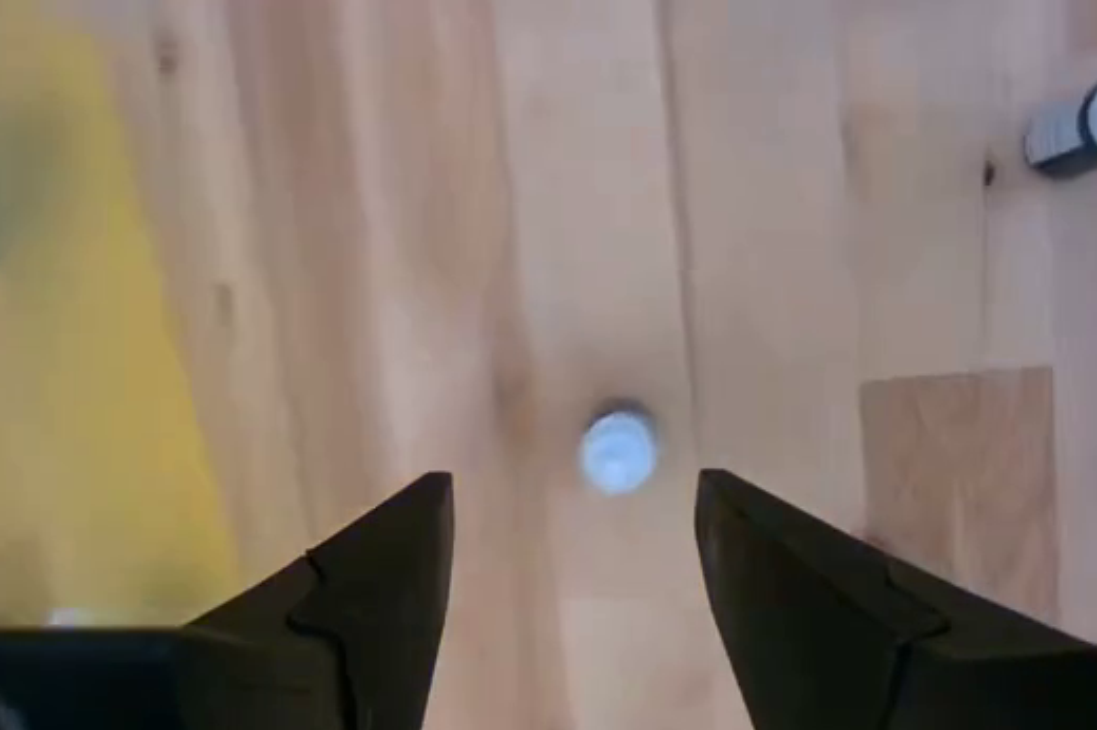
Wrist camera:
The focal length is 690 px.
Can I get the width of the white cap at pixel (619, 452)? (Unit: centimeters) Number only.
1.8
